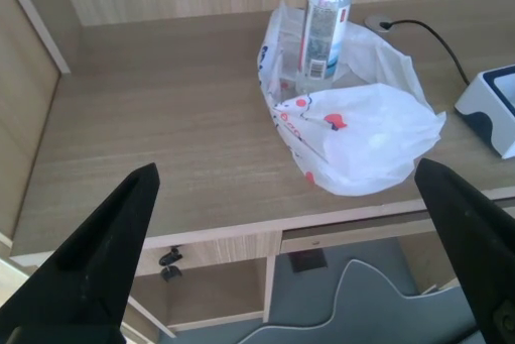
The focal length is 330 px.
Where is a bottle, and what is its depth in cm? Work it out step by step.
Location: (318, 73)
Edge pixels: (301, 43), (339, 49)
Size in the image = sqrt((339 - 301)^2 + (49 - 43)^2) = 38 px
True size ≈ 5.1 cm
Depth = focal length * true size / size in the image = 330 * 5.1 / 38 = 44.3 cm
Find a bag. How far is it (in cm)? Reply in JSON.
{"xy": [357, 128], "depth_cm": 34.2}
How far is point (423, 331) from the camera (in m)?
1.003
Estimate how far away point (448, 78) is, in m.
0.558
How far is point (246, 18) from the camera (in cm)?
64.3
